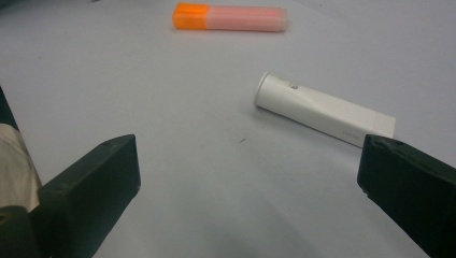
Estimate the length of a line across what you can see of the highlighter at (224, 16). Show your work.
Real size: about 11.4 cm
Edges: (172, 15), (286, 19)
Apparent size = sqrt((286 - 172)^2 + (19 - 15)^2) = 114 px
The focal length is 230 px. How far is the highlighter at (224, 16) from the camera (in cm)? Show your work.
Distance from the camera = focal length * real size / apparent size = 230 * 11.4 / 114 = 23.0 cm
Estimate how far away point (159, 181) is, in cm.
15.0
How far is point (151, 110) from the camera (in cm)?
18.4
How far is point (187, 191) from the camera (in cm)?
14.5
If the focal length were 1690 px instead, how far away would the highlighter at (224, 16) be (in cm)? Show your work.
Distance from the camera = focal length * real size / apparent size = 1690 * 11.4 / 114 = 169.0 cm
